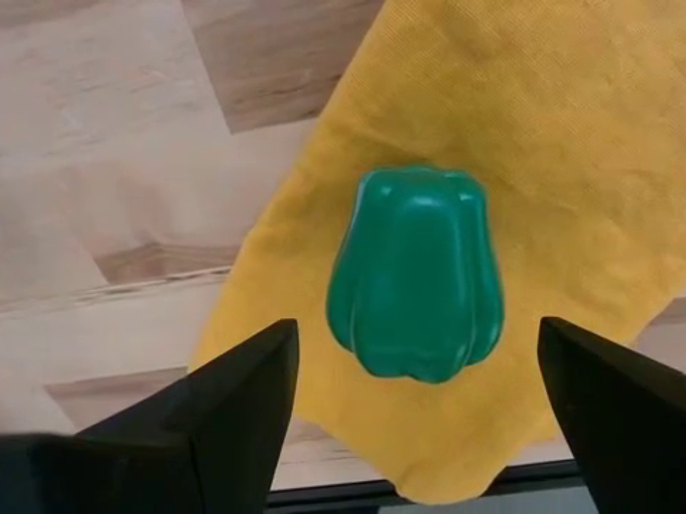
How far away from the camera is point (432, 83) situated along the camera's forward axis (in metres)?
0.11

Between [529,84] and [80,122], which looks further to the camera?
[80,122]

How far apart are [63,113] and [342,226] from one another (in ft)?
0.28

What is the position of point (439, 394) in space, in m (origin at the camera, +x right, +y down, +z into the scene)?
(0.037, 0.052, 0.173)

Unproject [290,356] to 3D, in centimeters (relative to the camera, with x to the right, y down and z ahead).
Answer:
(-1.1, 2.1, 9.9)

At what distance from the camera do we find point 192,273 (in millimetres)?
168

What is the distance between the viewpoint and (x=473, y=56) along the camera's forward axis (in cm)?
10.7

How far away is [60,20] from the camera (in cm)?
12.5

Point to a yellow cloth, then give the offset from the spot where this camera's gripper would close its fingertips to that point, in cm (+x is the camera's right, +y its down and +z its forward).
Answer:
[600,130], offset (4.8, -5.2, 0.7)

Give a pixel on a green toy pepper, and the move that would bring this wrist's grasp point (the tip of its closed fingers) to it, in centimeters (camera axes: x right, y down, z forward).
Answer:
(418, 274), offset (-0.1, -1.5, 0.0)

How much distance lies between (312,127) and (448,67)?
4.4 centimetres

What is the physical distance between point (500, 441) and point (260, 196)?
12.7cm

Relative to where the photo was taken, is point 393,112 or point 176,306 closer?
point 393,112

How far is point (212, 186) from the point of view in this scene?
0.15 meters

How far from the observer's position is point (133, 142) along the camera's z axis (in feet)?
0.47

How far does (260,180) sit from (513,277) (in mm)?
84

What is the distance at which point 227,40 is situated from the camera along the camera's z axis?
0.12 meters

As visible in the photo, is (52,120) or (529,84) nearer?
(529,84)

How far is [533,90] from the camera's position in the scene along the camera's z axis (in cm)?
11.0
